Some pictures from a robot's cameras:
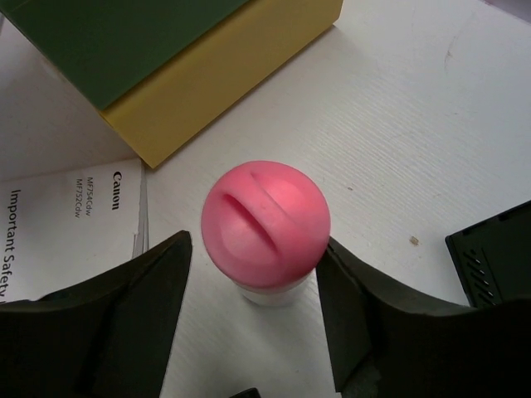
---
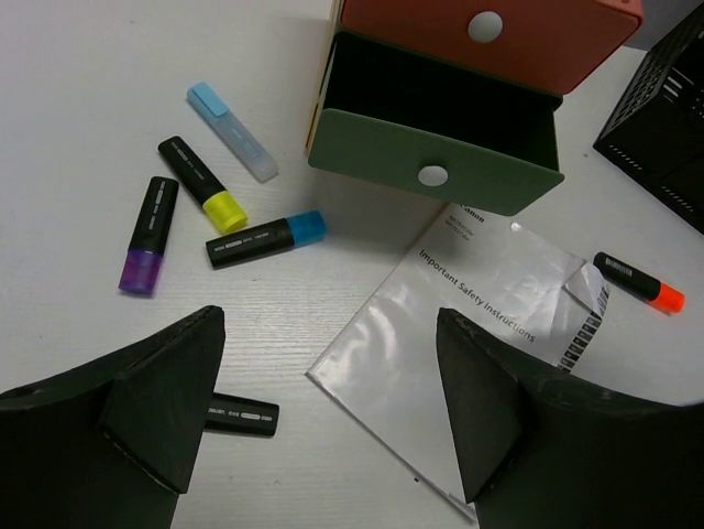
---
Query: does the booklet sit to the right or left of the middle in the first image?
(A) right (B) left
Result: B
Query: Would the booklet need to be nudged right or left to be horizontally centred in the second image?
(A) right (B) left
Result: B
